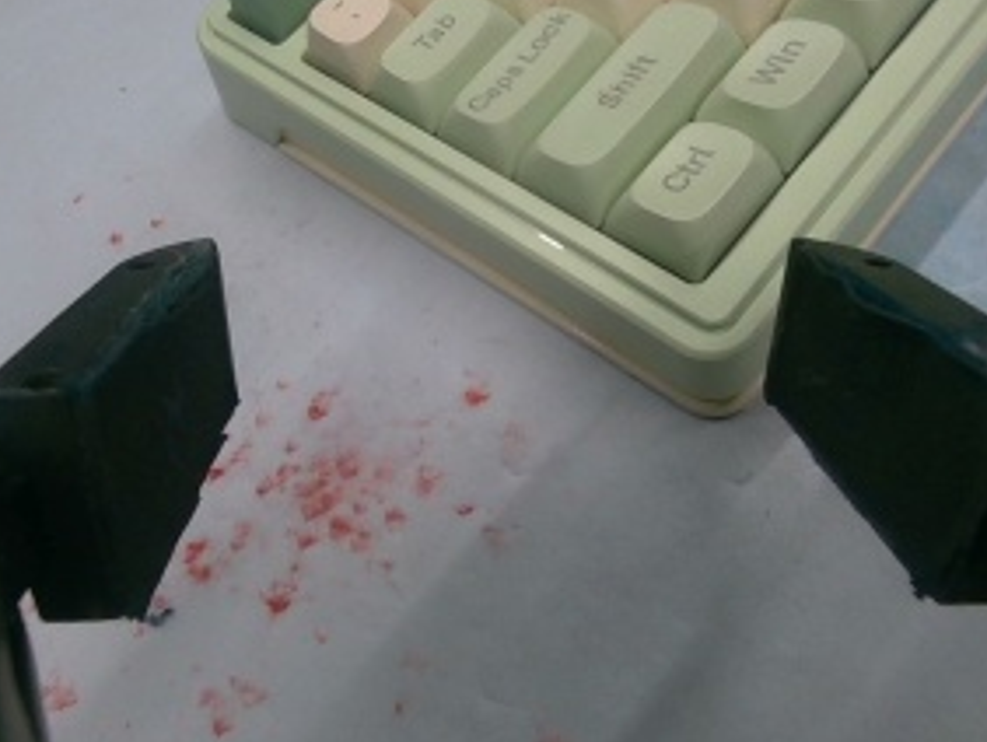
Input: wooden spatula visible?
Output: no
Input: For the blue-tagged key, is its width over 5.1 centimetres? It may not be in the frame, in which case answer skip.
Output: skip
